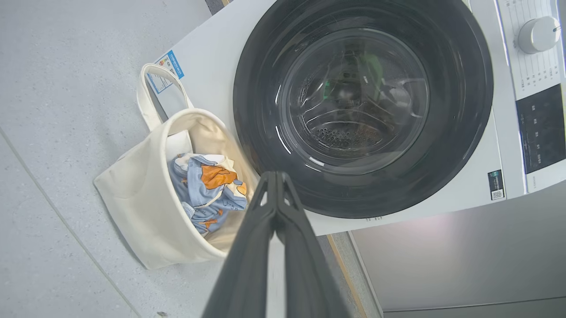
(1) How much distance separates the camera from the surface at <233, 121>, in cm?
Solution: 55.5 cm.
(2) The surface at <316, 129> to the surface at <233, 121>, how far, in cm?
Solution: 21.0 cm.
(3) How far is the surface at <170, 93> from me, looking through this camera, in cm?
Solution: 59.1 cm.
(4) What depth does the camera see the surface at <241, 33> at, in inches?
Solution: 18.9 in.
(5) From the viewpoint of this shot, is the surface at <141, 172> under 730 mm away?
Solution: Yes.
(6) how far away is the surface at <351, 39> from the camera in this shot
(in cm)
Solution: 43.0 cm.
